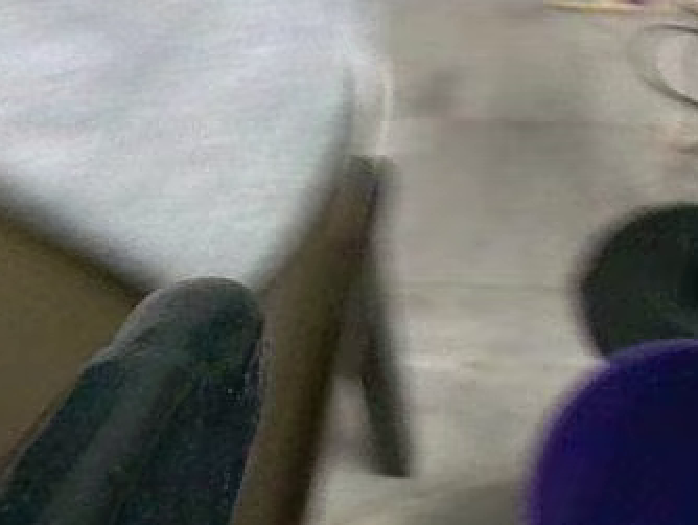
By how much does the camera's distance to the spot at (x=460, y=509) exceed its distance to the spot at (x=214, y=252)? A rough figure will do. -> Approx. 60 centimeters
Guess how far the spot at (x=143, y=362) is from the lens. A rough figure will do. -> Approx. 8 centimeters
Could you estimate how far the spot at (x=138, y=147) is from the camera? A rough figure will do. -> Approx. 23 centimeters
